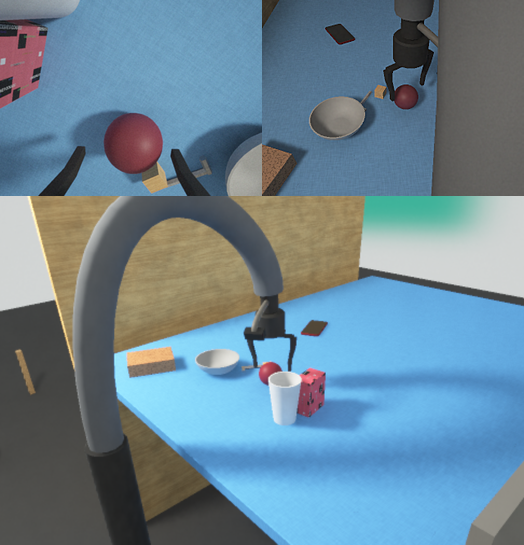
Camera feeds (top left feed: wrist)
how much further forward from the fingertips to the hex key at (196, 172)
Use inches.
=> 1.7
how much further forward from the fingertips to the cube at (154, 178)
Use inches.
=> 1.0
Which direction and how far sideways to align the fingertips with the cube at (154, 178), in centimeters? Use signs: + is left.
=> -3.5
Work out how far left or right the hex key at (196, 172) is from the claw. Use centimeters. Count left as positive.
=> -9.7
